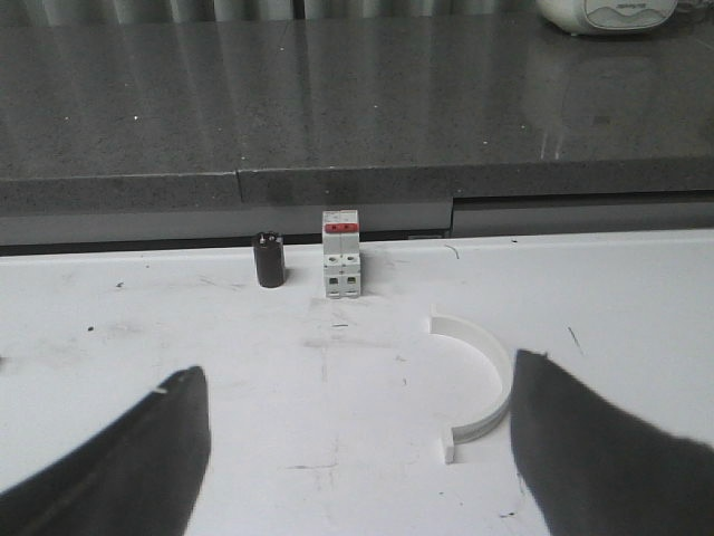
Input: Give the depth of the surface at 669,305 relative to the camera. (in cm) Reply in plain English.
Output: The camera sees the surface at 669,305 at a depth of 52.5 centimetres.
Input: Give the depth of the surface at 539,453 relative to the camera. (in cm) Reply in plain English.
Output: The camera sees the surface at 539,453 at a depth of 10.3 centimetres.
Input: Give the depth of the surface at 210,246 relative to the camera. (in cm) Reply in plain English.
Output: The camera sees the surface at 210,246 at a depth of 62.3 centimetres.
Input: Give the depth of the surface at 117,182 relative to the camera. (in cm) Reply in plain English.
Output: The camera sees the surface at 117,182 at a depth of 55.8 centimetres.
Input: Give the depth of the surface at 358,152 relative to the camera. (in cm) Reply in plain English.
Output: The camera sees the surface at 358,152 at a depth of 58.7 centimetres.
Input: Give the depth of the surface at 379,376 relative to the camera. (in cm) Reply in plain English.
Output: The camera sees the surface at 379,376 at a depth of 46.2 centimetres.
